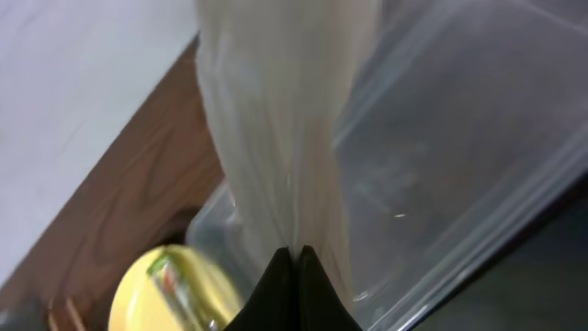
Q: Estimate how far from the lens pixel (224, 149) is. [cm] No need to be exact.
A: About 32 centimeters.
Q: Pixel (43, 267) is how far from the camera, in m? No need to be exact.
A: About 0.43 meters.
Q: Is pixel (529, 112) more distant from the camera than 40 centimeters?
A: No.
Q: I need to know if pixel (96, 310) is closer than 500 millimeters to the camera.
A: Yes.
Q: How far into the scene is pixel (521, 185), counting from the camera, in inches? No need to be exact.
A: About 8 inches.
